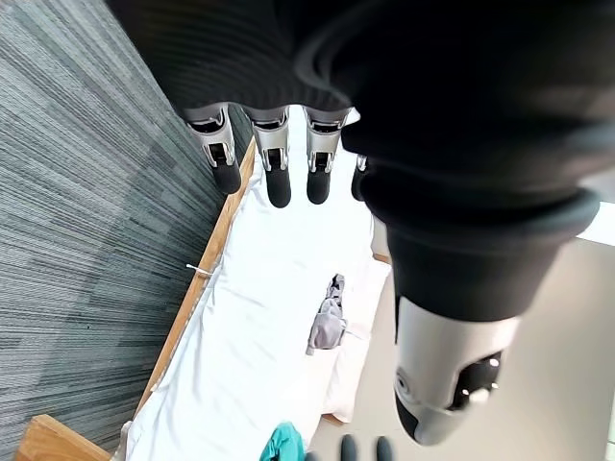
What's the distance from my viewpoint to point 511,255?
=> The distance between the lens and point 511,255 is 0.059 m.
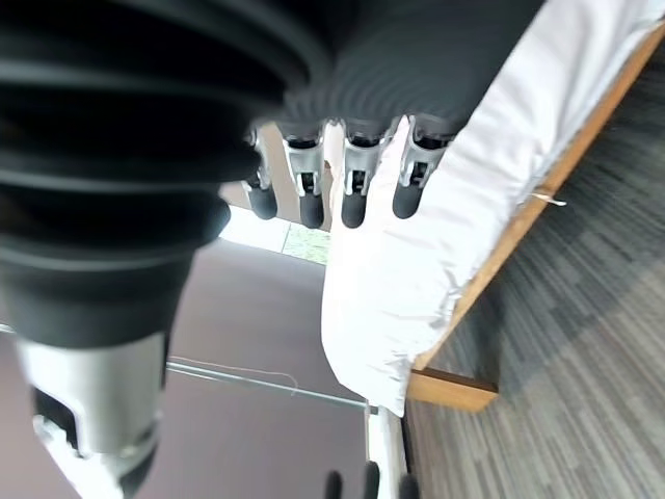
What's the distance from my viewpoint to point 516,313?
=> The distance between the lens and point 516,313 is 1.028 m.
